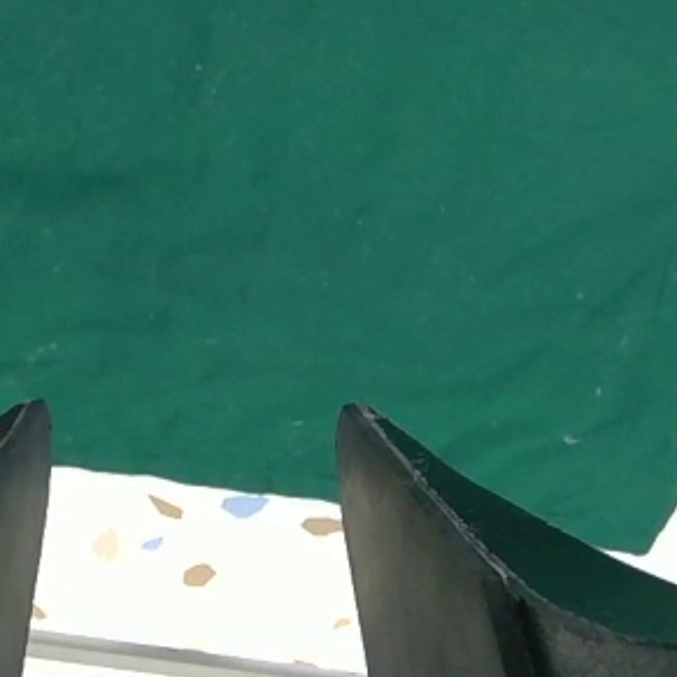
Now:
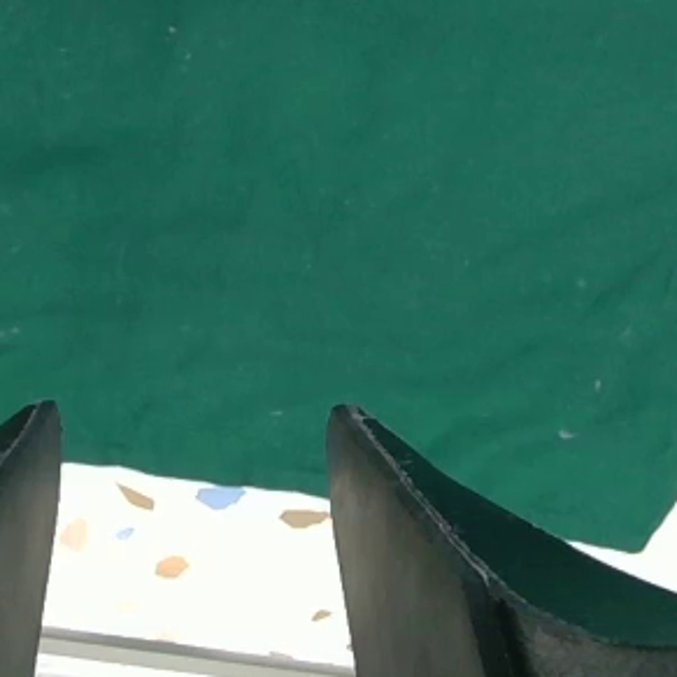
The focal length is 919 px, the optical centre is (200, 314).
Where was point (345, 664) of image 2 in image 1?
[366, 671]
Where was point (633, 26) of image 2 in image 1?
[617, 58]
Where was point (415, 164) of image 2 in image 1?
[422, 186]
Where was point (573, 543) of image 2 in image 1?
[588, 543]
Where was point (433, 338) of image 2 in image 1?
[443, 349]
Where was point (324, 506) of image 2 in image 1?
[340, 509]
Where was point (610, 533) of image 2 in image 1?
[617, 536]
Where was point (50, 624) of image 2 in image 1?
[77, 634]
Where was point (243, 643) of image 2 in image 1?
[267, 651]
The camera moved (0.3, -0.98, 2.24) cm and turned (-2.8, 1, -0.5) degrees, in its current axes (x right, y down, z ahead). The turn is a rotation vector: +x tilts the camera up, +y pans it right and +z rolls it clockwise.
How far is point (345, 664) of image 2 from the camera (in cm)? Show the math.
Same point in image 1: (366, 671)
Lens distortion: small
With the camera's turn undone = (366, 671) rotated by (2.8, -1, 0.5) degrees = (344, 621)
Shift in y = 621 − 664 = -43 px
Pixels from centre = 621 − 314 = 307 px
Depth = (focal length × move down − pixels from centre × move ahead) ÷ shift = (919 × (-0.98) − 307 × 2.24) ÷ (-43) = (-900.62 − 687.68) ÷ (-43) = -1588.3 ÷ (-43) = 36.9 cm
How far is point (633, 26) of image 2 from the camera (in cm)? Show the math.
Same point in image 1: (617, 58)
Lens distortion: small
With the camera's turn undone = (617, 58) rotated by (2.8, -1, 0.5) degrees = (606, 15)
Shift in x = 606 − 633 = -27 px
Pixels from centre = 606 − 200 = 406 px
Depth = (focal length × move right − pixels from centre × move ahead) ÷ shift = (919 × 0.3 − 406 × 2.24) ÷ (-27) = (275.7 − 909.44) ÷ (-27) = -633.74 ÷ (-27) = 23.5 cm
